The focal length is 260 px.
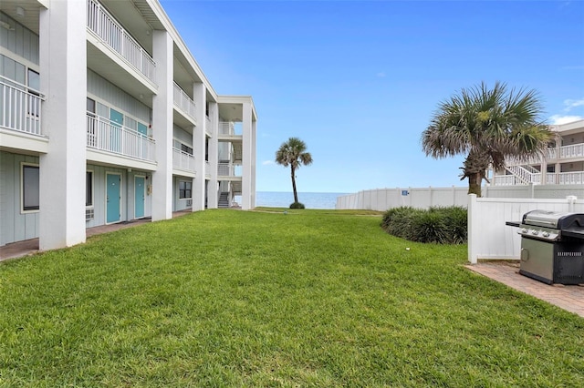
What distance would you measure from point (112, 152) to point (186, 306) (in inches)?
308

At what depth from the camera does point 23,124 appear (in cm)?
688

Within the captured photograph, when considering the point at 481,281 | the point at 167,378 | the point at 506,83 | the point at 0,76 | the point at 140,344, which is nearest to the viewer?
the point at 167,378

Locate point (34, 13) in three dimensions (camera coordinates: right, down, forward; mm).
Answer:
(-6654, -4675, 6832)

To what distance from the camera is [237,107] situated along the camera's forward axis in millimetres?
22672

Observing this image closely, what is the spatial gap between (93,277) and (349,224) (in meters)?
9.60

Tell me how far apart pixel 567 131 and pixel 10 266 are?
36.4 meters

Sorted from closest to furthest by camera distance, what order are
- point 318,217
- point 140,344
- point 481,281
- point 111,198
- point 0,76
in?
point 140,344, point 481,281, point 0,76, point 111,198, point 318,217

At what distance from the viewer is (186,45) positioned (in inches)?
558

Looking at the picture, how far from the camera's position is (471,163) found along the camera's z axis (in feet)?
31.5

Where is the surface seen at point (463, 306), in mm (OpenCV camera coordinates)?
(2289, 1508, 3541)

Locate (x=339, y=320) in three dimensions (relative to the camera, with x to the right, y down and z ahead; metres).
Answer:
(0.56, 1.48, 3.10)

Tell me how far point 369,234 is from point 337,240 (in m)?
1.93

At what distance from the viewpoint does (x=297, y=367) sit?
2287 millimetres

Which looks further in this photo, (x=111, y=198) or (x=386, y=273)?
(x=111, y=198)

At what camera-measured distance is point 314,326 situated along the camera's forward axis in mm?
2949

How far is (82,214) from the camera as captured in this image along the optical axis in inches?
283

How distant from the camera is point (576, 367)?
2305mm

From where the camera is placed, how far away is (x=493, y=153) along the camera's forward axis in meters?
9.56

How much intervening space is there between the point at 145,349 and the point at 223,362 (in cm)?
80

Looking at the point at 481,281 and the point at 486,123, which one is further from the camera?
the point at 486,123

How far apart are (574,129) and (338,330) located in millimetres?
32573

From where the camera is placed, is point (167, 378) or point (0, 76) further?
point (0, 76)
